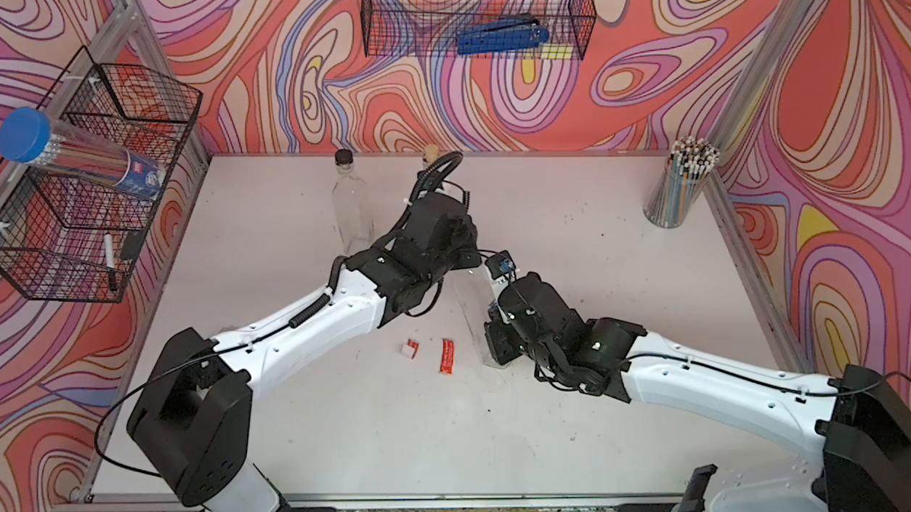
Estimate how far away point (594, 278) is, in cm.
103.0
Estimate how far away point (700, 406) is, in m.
0.52
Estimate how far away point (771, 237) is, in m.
1.06
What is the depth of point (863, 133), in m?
0.83
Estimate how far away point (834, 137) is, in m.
0.89
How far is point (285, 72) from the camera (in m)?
1.10
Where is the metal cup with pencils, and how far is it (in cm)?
(689, 163), 96.8 cm
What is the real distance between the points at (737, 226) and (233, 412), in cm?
111.3
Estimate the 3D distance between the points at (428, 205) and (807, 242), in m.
0.76
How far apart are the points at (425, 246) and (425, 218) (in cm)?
3.3
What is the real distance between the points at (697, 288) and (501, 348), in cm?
50.0
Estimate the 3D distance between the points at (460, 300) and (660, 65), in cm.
66.2
